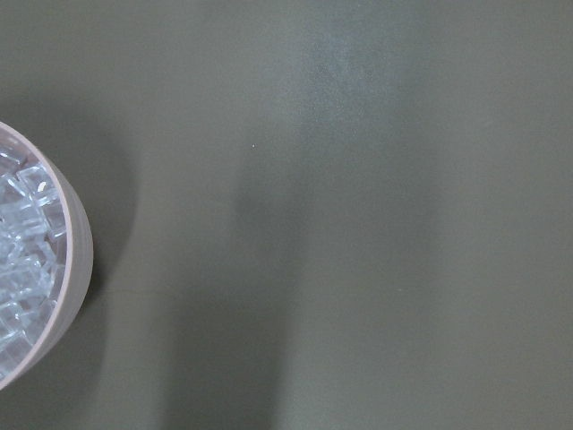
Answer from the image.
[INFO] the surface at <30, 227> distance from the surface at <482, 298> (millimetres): 356
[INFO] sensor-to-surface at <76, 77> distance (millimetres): 379
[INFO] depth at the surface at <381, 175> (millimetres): 359
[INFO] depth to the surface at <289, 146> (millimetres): 365
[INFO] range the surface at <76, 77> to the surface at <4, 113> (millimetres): 73
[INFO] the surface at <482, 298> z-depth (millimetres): 341
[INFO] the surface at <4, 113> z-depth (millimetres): 376
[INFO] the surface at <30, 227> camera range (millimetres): 303
